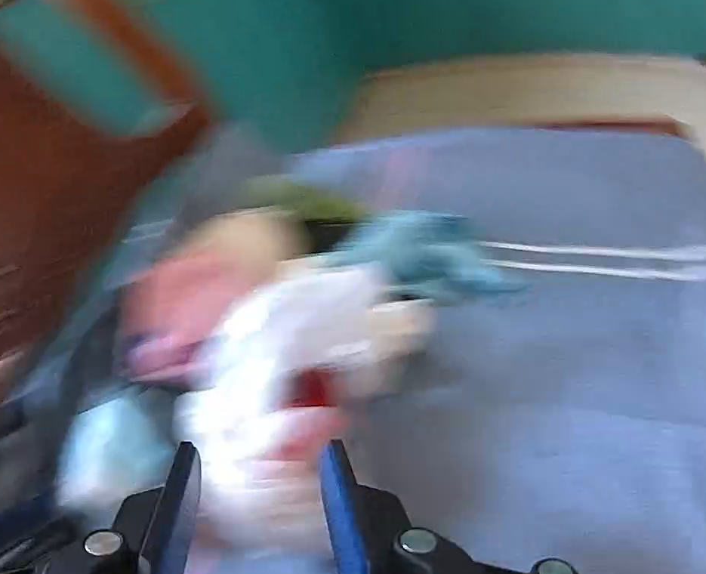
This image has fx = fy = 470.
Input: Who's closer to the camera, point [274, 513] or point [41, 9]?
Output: That's point [274, 513].
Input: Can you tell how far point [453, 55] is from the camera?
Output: It's 136.2 cm away.
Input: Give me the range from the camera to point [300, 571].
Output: Estimated at 15.8 cm.
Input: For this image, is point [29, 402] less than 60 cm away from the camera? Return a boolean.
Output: True
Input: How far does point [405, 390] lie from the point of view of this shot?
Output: The camera is 20.4 cm from point [405, 390].
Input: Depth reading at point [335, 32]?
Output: Around 134.4 cm.
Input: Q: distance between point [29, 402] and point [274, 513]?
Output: About 21.5 cm.
